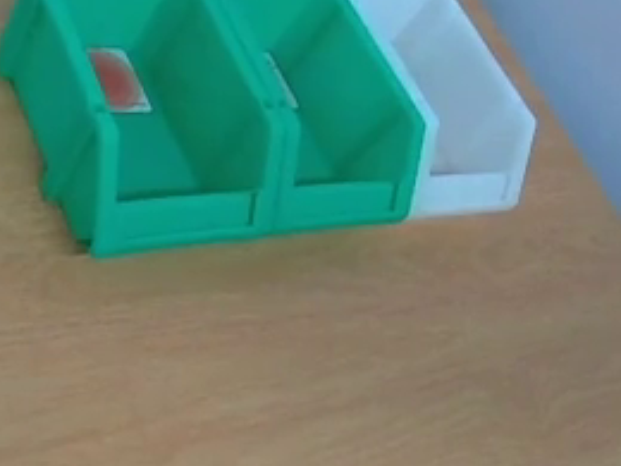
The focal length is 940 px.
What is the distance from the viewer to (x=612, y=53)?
913 mm

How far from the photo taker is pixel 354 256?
2.065 ft

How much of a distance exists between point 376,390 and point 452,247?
0.539ft

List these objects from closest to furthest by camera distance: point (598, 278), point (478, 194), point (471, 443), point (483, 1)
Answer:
point (471, 443)
point (478, 194)
point (598, 278)
point (483, 1)

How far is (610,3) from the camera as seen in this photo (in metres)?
0.92

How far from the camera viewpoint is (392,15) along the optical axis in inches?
29.35

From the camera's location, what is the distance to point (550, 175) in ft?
2.73

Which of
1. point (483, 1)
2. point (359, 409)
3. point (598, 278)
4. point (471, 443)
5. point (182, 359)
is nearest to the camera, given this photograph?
point (182, 359)

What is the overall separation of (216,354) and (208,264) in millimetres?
61

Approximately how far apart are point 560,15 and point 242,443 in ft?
2.04

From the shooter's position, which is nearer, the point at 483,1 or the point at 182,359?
the point at 182,359

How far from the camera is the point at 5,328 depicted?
450mm

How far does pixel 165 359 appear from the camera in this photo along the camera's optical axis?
49.5cm

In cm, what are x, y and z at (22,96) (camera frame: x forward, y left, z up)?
(52.8, 16.7, 7.9)

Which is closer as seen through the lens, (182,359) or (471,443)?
(182,359)

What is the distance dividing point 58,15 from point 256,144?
133mm

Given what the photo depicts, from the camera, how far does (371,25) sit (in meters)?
0.66

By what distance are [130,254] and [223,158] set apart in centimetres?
8.5

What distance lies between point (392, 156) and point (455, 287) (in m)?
0.11

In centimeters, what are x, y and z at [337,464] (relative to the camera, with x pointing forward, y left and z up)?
(51.9, -1.4, -12.8)

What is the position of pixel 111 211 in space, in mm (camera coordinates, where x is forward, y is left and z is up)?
(469, 102, 11)

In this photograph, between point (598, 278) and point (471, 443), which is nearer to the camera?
point (471, 443)

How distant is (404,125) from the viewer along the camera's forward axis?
0.62 meters
